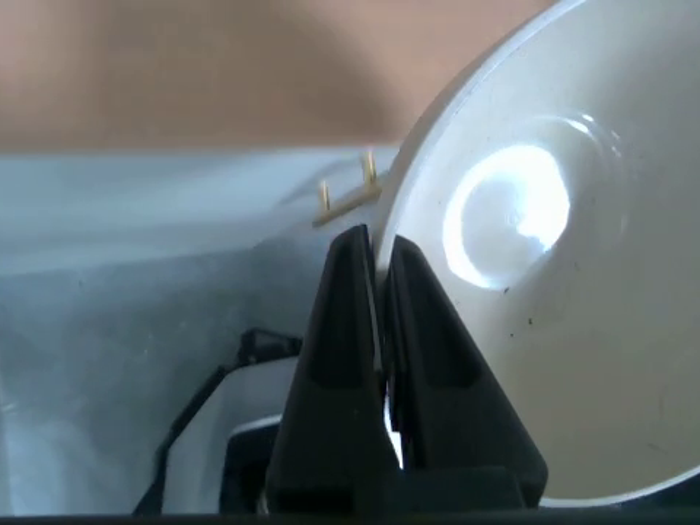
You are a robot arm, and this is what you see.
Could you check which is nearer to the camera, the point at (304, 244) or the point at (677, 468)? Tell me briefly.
The point at (677, 468) is nearer.

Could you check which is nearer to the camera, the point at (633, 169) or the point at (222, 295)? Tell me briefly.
The point at (633, 169) is nearer.

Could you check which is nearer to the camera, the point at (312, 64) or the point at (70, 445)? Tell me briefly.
The point at (312, 64) is nearer.

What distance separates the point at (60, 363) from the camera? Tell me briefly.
0.793 meters.

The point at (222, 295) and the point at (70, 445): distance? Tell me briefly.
0.367 meters or so.

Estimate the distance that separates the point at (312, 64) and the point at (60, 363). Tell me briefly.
I get 0.800 meters.

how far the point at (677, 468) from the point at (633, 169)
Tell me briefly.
About 0.094 meters.

